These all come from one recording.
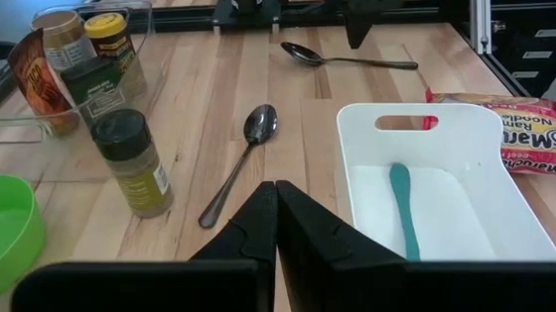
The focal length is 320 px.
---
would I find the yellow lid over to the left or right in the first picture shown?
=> left
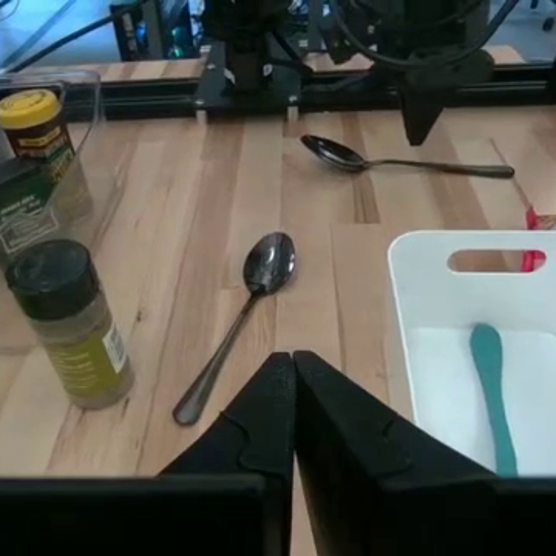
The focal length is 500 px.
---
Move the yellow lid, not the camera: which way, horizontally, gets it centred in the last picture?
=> right
